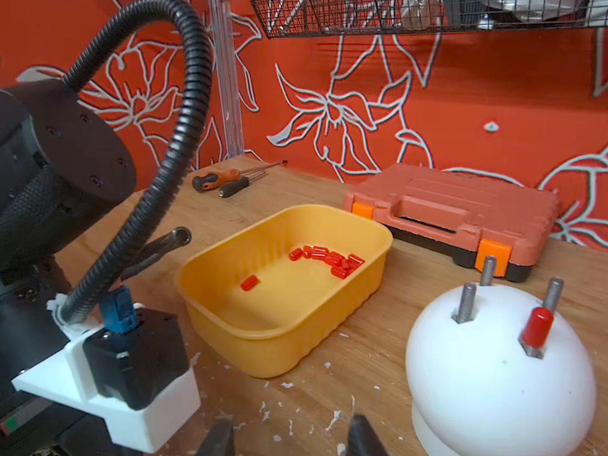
1. Report the point-to-point distance between the surface at (475, 366) and the surface at (363, 307).
around 8.3 inches
2. In this picture, how far from the camera is the surface at (29, 429)?
around 6.7 inches
3. Distance of the surface at (363, 307) from the lens?
around 17.0 inches
4. the depth at the surface at (459, 15)?
around 17.6 inches
5. Along the viewing direction, how far away is the surface at (414, 120)?
around 26.6 inches
6. Please tell me the depth of the surface at (350, 314) as seen from the camera.
around 16.2 inches
7. Identify the one closer to the camera: the surface at (475, 366) or the surface at (547, 218).
the surface at (475, 366)
8. Taking depth into account, what's the distance between the surface at (350, 314) and the surface at (414, 120)?
around 16.2 inches
